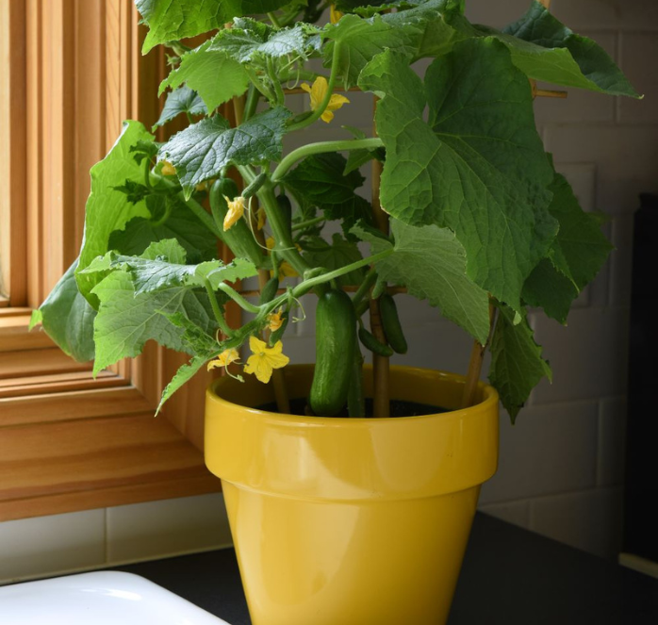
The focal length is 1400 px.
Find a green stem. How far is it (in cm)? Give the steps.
Pixel: (321, 150)
Edges: (272, 172), (378, 137)
Size in pixels = √((378 - 272)² + (172 - 137)²) = 112 px
True size ≈ 9.2 cm
Distance from the camera = focal length × true size / size in pixels = 1400 × 9.2 / 112 = 115.0 cm
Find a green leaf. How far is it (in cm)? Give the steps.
Pixel: (467, 159)
Edges: (389, 52), (519, 308)
Size in pixels = √((519 - 389)² + (308 - 52)²) = 287 px
True size ≈ 21.8 cm
Distance from the camera = focal length × true size / size in pixels = 1400 × 21.8 / 287 = 106.3 cm
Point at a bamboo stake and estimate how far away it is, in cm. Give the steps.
Pixel: (375, 316)
Edges: (375, 98), (381, 415)
Size in pixels = √((381 - 375)² + (415 - 98)²) = 317 px
True size ≈ 28.4 cm
Distance from the camera = focal length × true size / size in pixels = 1400 × 28.4 / 317 = 125.4 cm
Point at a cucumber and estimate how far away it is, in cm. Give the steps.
Pixel: (333, 353)
Edges: (327, 416), (338, 290)
Size in pixels = √((338 - 327)² + (416 - 290)²) = 126 px
True size ≈ 10.4 cm
Distance from the camera = focal length × true size / size in pixels = 1400 × 10.4 / 126 = 115.6 cm
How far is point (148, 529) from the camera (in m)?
1.50
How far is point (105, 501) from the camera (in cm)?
145.7
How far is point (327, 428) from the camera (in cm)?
113.9
